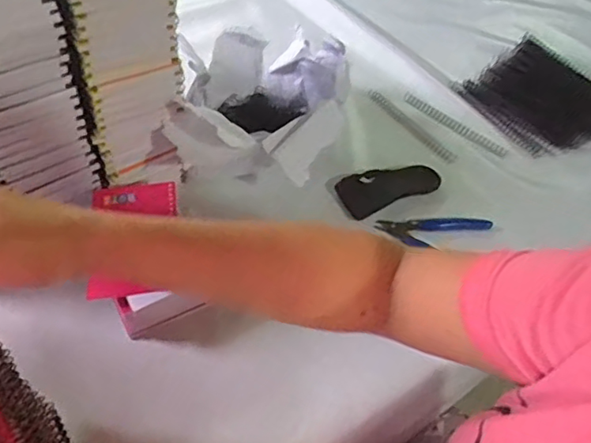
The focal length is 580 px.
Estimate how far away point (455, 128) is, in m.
0.77
